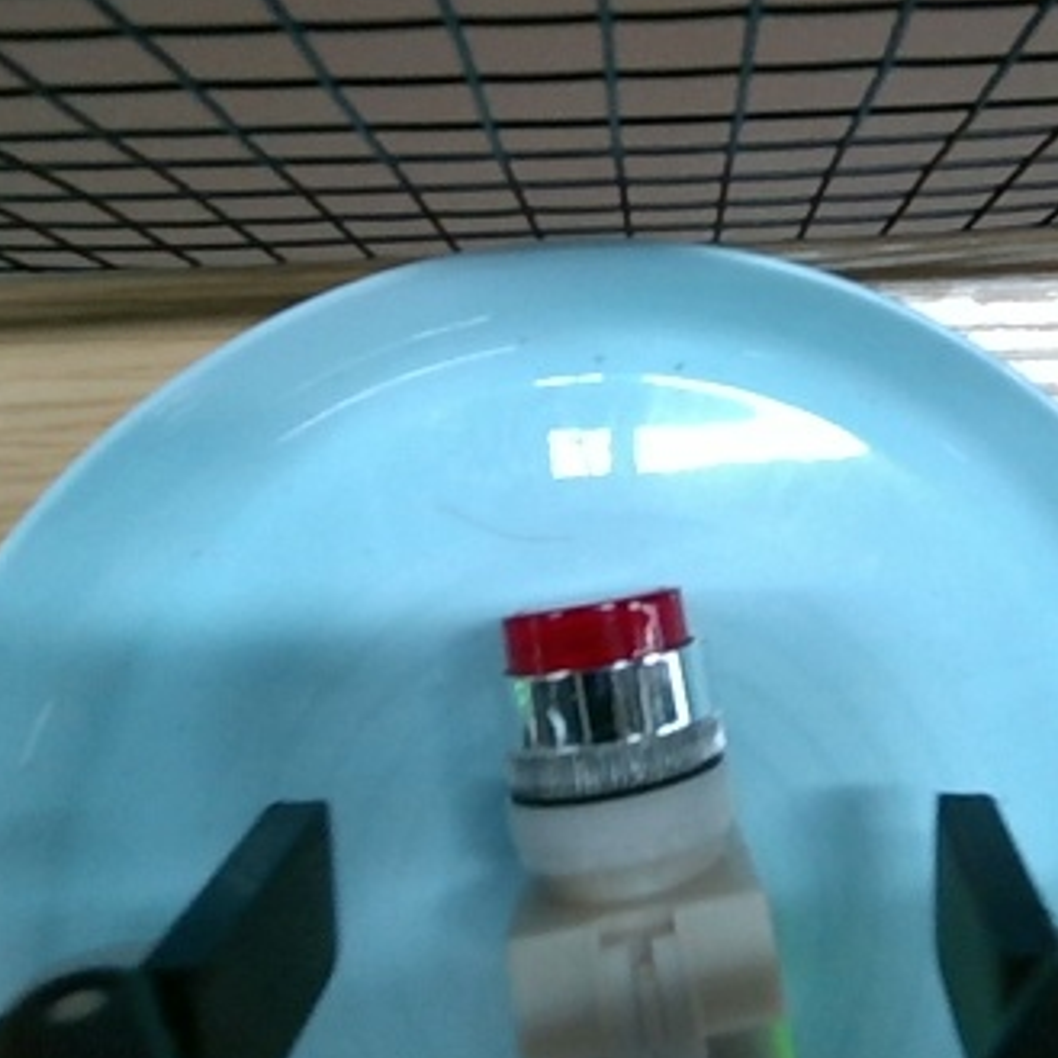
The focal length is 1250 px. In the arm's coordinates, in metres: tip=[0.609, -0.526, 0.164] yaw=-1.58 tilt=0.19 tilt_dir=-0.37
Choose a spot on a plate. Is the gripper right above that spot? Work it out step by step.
Plate: pixel (155, 557)
Spot straight below the gripper: (636, 845)
Gap right in the picture ≈ -0.065 m
Gap up in the picture ≈ 0.039 m
Picture right, in the arm's axes = (cos(yaw), sin(yaw)) = (cos(-1.58), sin(-1.58)) = (-0.009, -1.000)
Picture up, in the arm's axes = (-sin(yaw), cos(yaw)) = (1.000, -0.009)
Move = gap right × picture right + gap up × picture up = -0.065 × (-0.009, -1.000) + 0.039 × (1.000, -0.009) = (0.040, 0.065) m
New position = tip + move = (0.609, -0.526) + (0.040, 0.065) = (0.649, -0.461) m
Length of the move = √(0.040² + 0.065²) = 0.076 m
Lined up (within 0.02 m)? 0.076 ≥ 0.02, so no
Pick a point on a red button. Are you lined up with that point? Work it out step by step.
Red button: pixel (606, 763)
Spot straight below the gripper: (636, 845)
Gap right in the picture ≈ -0.004 m
Gap up in the picture ≈ 0.014 m
Picture right, in the arm's axes = (cos(yaw), sin(yaw)) = (cos(-1.58), sin(-1.58)) = (-0.009, -1.000)
Picture up, in the arm's axes = (-sin(yaw), cos(yaw)) = (1.000, -0.009)
Move = gap right × picture right + gap up × picture up = -0.004 × (-0.009, -1.000) + 0.014 × (1.000, -0.009) = (0.014, 0.004) m
New position = tip + move = (0.609, -0.526) + (0.014, 0.004) = (0.623, -0.522) m
Length of the move = √(0.014² + 0.004²) = 0.015 m
Lined up (within 0.02 m)? 0.015 < 0.02, so yes
